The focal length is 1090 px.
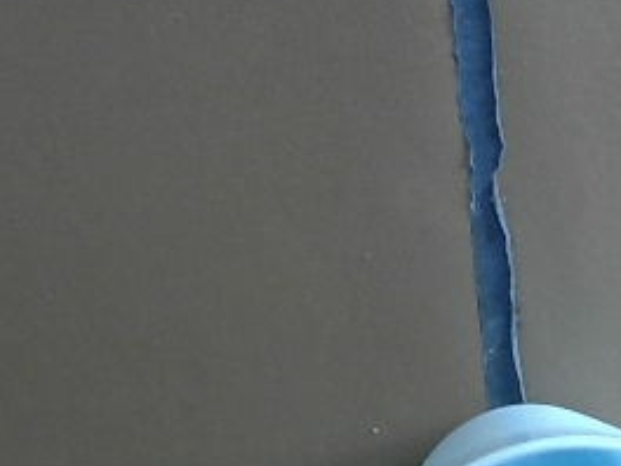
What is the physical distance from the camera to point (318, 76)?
0.838 feet

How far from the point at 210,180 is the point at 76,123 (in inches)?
1.36

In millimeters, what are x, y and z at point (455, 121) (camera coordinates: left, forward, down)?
(-34, 252, -26)

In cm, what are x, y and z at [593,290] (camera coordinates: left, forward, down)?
(-6.6, 24.9, 1.4)

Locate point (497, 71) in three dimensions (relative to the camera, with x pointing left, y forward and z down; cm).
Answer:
(-4.4, 25.0, -3.8)

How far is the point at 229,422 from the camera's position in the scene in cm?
26.1

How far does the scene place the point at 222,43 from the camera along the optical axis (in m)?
0.258

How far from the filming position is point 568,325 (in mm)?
250

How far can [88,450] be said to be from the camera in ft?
0.870

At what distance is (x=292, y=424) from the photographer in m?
0.259

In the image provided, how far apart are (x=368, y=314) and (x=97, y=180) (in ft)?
0.234

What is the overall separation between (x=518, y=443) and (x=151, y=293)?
4.10 inches

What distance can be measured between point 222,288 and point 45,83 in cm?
6.4

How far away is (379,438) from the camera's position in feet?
0.841

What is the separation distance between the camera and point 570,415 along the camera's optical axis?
9.64 inches

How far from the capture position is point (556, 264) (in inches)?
9.84

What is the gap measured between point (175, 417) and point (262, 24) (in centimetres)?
9.5

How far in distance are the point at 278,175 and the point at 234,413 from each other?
0.187 feet
